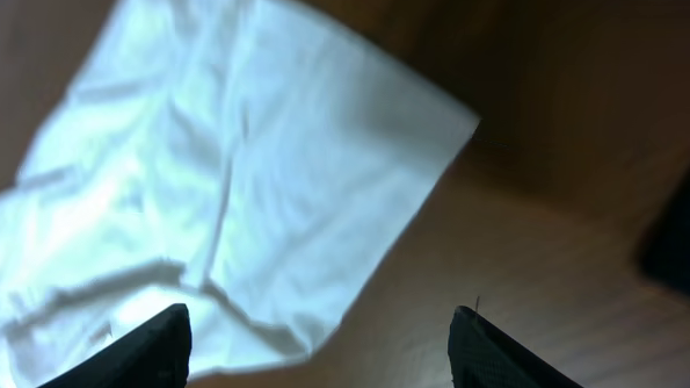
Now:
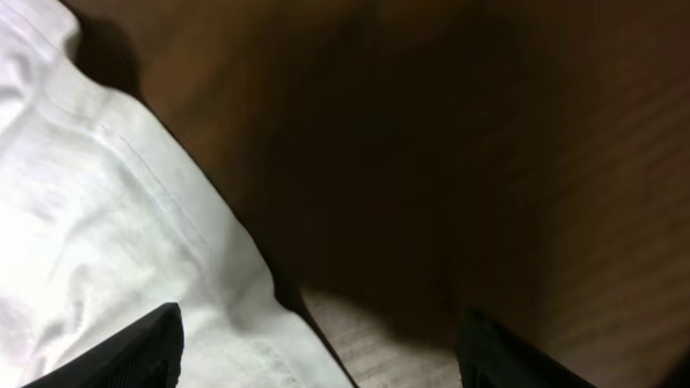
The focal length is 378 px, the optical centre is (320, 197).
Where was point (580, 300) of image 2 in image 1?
[579, 197]
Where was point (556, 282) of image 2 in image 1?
[562, 187]
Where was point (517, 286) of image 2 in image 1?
[536, 191]
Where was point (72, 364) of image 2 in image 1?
on the gripper
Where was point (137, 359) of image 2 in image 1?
on the gripper
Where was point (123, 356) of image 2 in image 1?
on the gripper
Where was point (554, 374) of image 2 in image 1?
on the gripper
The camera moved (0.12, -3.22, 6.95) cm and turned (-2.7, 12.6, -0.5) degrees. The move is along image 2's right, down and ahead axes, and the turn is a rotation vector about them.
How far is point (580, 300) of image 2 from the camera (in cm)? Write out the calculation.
In image 1: (579, 197)
Lens distortion: small
With the camera's turn undone = (579, 197) rotated by (2.7, -12.6, 0.5) degrees = (472, 182)
Disparity in y = 182 - 300 = -118 px
Pixels from centre = 182 - 197 = -15 px
Depth = (focal length * move down - pixels from centre * move ahead) / disparity = (378 * (-3.22) - (-15) * 6.95) / (-118) = (-1217.16 - (-104.25)) / (-118) = -1112.91 / (-118) = 9.4 cm
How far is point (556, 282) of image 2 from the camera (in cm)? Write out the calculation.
In image 1: (562, 187)
Lens distortion: small
With the camera's turn undone = (562, 187) rotated by (2.7, -12.6, 0.5) degrees = (458, 173)
Disparity in y = 173 - 282 = -109 px
Pixels from centre = 173 - 197 = -24 px
Depth = (focal length * move down - pixels from centre * move ahead) / disparity = (378 * (-3.22) - (-24) * 6.95) / (-109) = (-1217.16 - (-166.8)) / (-109) = -1050.36 / (-109) = 9.6 cm
